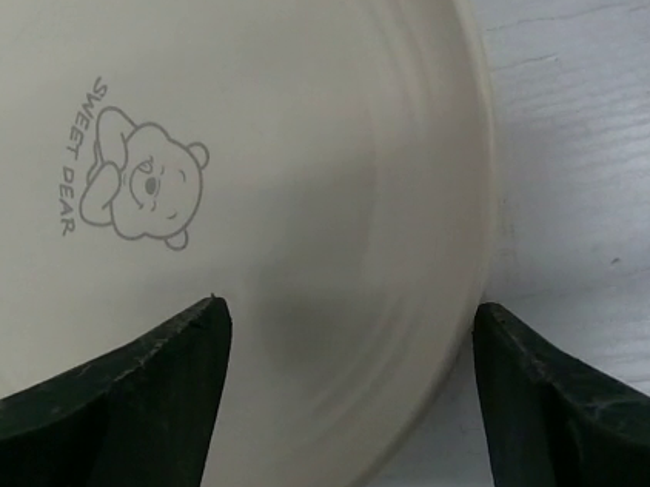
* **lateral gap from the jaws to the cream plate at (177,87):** 46 mm left
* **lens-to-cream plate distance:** 161 mm
